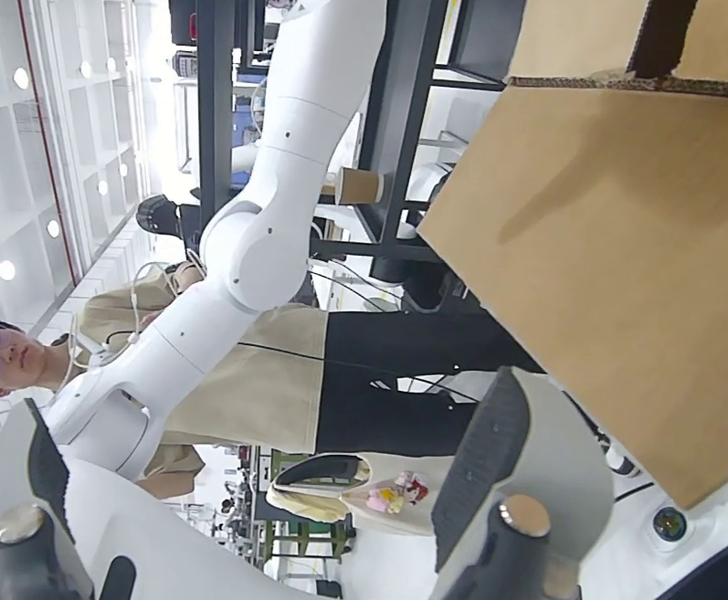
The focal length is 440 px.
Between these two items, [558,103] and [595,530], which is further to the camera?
[558,103]

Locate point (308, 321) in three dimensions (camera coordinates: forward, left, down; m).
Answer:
(1.119, 0.145, 0.071)

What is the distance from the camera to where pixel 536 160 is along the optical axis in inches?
11.33

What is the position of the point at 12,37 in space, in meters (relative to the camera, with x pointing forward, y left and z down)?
(3.848, 3.323, -2.552)

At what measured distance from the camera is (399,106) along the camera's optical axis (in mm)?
816

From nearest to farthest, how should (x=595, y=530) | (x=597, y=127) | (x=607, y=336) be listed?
(x=595, y=530) → (x=607, y=336) → (x=597, y=127)

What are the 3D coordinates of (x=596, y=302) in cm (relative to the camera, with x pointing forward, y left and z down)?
(20.3, -9.6, 0.4)

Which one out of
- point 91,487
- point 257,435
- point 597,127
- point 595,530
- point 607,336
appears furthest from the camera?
point 257,435

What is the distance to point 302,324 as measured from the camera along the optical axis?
1.11 m

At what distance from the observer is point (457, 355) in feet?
3.79

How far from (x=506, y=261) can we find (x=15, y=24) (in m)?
5.64

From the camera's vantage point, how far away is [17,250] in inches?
160.24

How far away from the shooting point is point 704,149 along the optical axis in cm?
19.1

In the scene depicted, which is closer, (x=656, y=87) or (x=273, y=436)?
(x=656, y=87)

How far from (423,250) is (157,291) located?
24.89 inches

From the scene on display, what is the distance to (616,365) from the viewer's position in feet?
0.59

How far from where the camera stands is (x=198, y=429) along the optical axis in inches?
39.65

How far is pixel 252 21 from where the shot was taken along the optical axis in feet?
5.32

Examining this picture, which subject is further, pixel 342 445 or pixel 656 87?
pixel 342 445

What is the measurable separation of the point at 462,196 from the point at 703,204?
0.18 m

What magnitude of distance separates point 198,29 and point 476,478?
0.78 metres

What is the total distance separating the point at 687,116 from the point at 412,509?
5.035 ft

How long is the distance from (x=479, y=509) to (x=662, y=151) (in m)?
0.19
